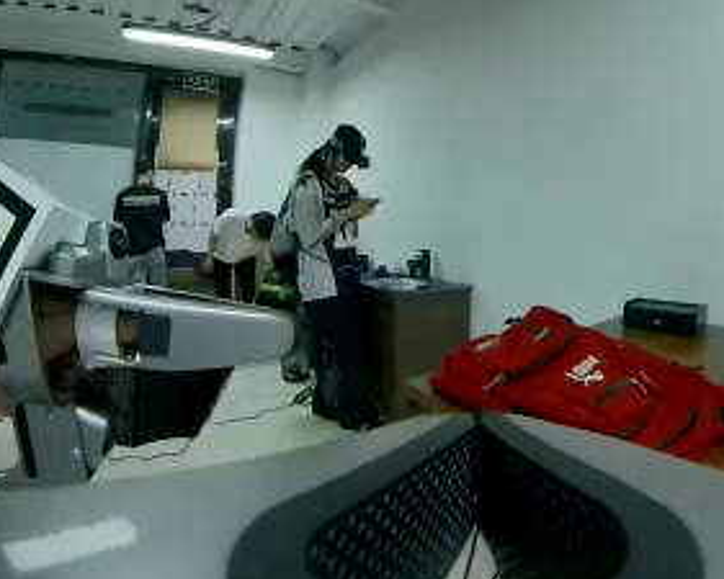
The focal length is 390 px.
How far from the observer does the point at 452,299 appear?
2012 mm

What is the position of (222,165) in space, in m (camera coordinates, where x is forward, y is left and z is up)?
(4.296, 1.586, 1.317)

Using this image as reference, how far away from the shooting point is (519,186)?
5.448ft

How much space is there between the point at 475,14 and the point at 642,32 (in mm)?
1121

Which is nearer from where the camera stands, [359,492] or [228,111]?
[359,492]

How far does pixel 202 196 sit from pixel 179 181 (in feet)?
0.978

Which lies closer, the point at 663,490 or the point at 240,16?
the point at 663,490

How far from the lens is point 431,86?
2.254 metres

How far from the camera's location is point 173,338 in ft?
0.618

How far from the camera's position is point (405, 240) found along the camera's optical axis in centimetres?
260.3

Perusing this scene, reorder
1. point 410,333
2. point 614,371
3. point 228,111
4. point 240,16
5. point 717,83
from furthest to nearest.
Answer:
point 228,111 → point 240,16 → point 410,333 → point 717,83 → point 614,371

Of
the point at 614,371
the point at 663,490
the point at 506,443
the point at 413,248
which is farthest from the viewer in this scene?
the point at 413,248

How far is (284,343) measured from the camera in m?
0.203

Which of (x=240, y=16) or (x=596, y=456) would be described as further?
(x=240, y=16)

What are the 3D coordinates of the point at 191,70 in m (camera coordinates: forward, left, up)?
(3.962, 1.994, 2.297)

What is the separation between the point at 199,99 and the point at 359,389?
3.683 metres

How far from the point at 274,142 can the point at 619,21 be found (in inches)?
149.26

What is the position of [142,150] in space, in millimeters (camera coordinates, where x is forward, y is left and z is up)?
(3998, 2402, 1384)

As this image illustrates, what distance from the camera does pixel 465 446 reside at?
97mm

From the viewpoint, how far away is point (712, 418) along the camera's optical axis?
1.342ft

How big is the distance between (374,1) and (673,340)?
3.011m

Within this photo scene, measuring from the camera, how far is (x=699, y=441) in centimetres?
38.1

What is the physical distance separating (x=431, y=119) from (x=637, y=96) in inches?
54.29
